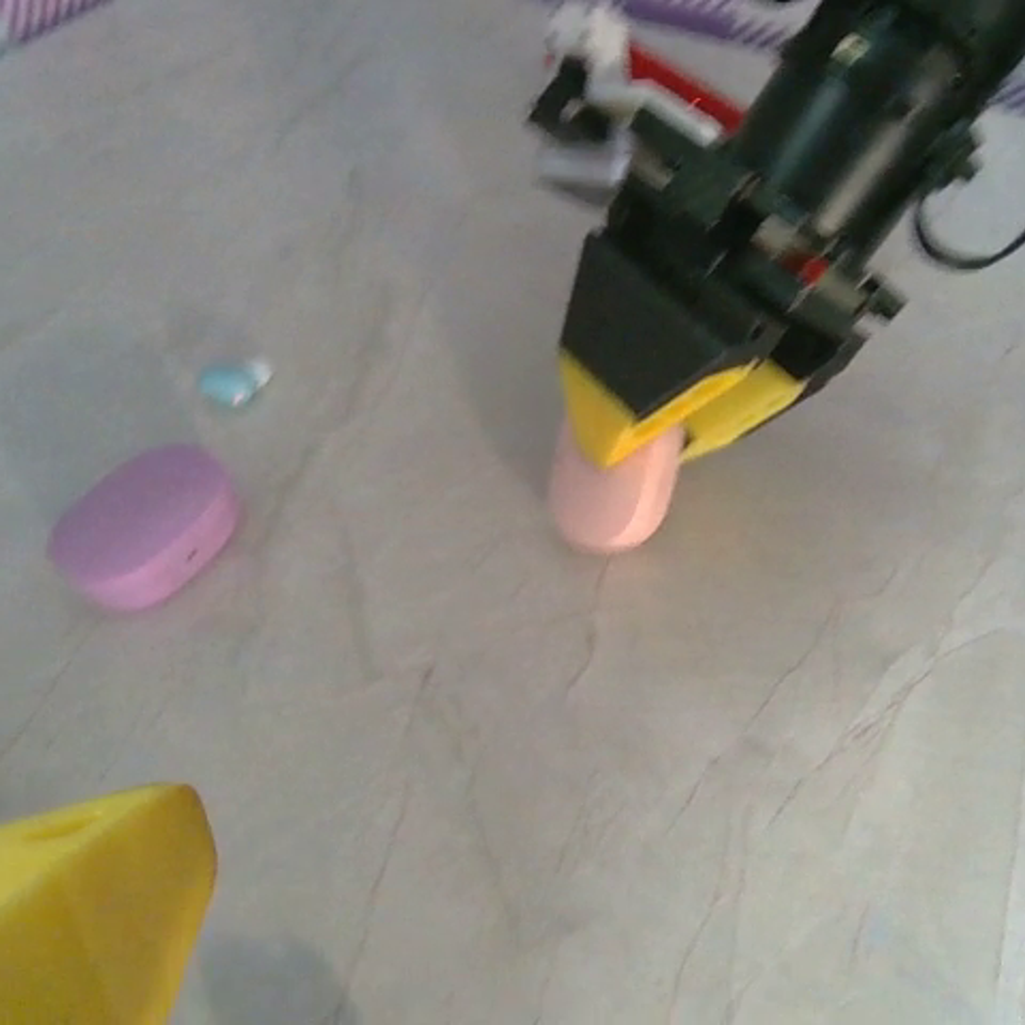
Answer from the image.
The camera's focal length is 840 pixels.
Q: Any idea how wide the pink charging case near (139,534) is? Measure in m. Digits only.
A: 0.057
